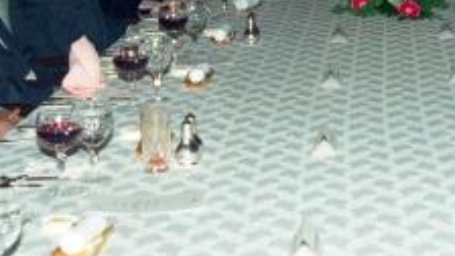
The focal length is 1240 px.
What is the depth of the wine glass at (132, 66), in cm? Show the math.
Endpoints: (133, 42), (134, 90)
Physical size ≈ 13.3 cm
Size in the image = √((134 - 133)² + (90 - 42)²) = 48 px
Depth = focal length × physical size / size in the image = 1240 × 13.3 / 48 = 343.6 cm
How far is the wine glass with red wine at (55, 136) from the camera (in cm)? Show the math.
Endpoints: (62, 107), (62, 173)
Physical size ≈ 14.0 cm
Size in the image = 173 - 107 = 66 px
Depth = focal length × physical size / size in the image = 1240 × 14.0 / 66 = 263.0 cm
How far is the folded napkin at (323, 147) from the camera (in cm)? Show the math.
Endpoints: (323, 130), (323, 160)
Physical size ≈ 6.7 cm
Size in the image = 160 - 130 = 30 px
Depth = focal length × physical size / size in the image = 1240 × 6.7 / 30 = 276.9 cm
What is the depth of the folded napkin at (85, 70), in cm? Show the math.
Endpoints: (83, 36), (83, 97)
Physical size ≈ 16.9 cm
Size in the image = 97 - 36 = 61 px
Depth = focal length × physical size / size in the image = 1240 × 16.9 / 61 = 343.5 cm
